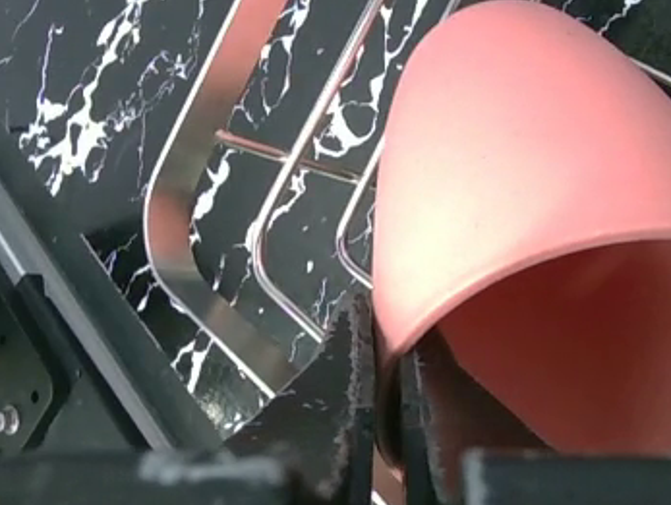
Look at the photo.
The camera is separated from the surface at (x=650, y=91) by 0.132 meters.
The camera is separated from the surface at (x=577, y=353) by 0.158 meters.
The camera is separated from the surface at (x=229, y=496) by 0.034 meters.
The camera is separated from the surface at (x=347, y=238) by 0.289 meters.
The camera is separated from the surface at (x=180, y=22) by 0.353 meters.
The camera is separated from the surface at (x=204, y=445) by 0.330 meters.
